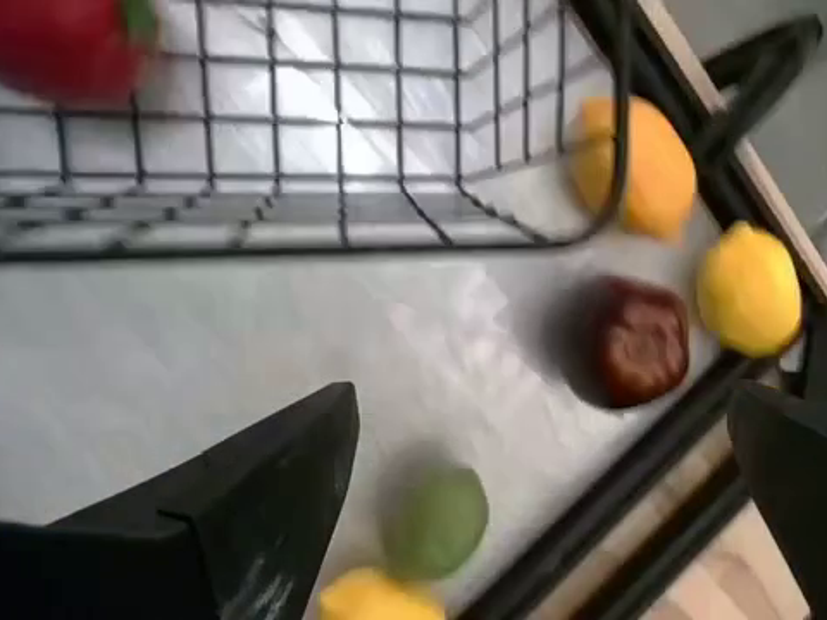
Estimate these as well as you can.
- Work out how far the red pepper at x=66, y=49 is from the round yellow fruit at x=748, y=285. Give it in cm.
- 29.5 centimeters
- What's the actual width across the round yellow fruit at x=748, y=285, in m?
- 0.050 meters
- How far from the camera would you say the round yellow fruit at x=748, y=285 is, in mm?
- 280 millimeters
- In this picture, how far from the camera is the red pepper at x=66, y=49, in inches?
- 7.1 inches
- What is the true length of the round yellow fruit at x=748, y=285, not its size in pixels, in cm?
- 7.1 centimeters
